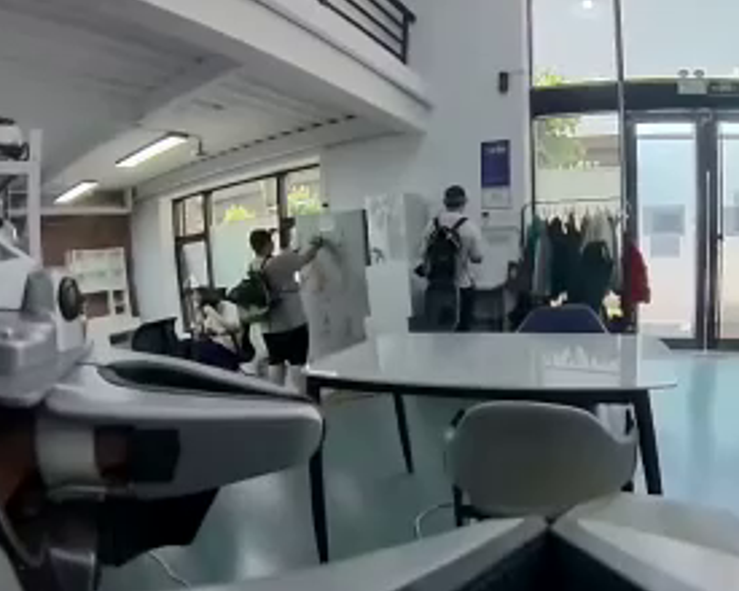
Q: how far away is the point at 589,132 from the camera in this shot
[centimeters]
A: 335.5 cm
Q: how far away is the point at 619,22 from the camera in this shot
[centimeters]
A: 305.6 cm
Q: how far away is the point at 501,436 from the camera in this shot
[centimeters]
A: 69.9 cm
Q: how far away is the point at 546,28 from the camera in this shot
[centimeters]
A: 348.3 cm
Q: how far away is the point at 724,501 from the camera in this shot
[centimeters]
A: 108.5 cm
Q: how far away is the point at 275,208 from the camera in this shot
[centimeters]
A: 568.7 cm
